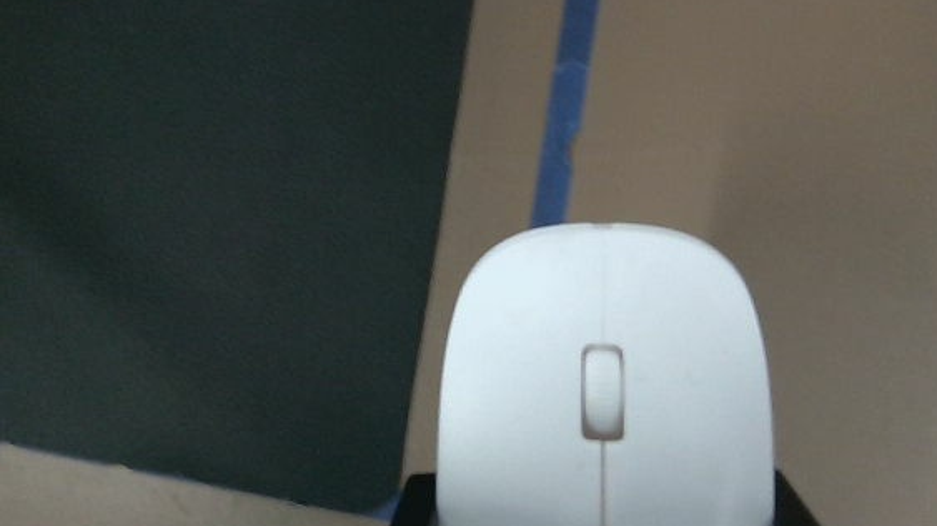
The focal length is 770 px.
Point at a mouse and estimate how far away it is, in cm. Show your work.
Pixel: (604, 446)
Edge pixels: (440, 426), (771, 426)
Size in pixels = 771 − 440 = 331 px
Physical size ≈ 5.8 cm
Distance = focal length × physical size / size in pixels = 770 × 5.8 / 331 = 13.5 cm
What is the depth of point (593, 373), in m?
0.137
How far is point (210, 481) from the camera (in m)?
0.233
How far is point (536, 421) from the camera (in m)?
0.136
